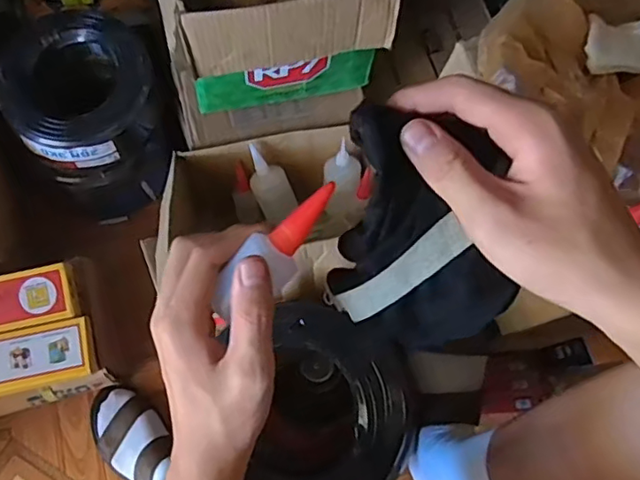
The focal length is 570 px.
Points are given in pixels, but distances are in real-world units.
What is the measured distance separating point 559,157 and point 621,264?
5.1 cm

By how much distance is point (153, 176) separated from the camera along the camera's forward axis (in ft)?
2.915

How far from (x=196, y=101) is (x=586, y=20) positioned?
17.15 inches

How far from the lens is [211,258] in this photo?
30.5 cm

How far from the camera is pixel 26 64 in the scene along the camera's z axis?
2.634 ft

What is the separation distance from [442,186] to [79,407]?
75.2 centimetres

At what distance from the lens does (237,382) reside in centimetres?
29.4

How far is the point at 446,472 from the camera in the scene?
626 mm

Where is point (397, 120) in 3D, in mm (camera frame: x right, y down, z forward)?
(35, -57, 290)

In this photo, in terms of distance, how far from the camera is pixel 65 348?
0.707 meters

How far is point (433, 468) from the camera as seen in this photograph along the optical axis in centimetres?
64.6

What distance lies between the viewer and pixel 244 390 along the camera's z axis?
294 millimetres

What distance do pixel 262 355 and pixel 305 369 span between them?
17.93 inches

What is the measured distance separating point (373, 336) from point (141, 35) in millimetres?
544

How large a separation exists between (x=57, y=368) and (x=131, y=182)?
0.308 metres

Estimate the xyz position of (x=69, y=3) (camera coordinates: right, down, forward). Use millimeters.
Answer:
(-402, -371, 893)

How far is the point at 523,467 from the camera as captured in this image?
0.515 m

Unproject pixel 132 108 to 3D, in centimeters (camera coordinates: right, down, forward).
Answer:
(-26.9, -18.3, 79.5)
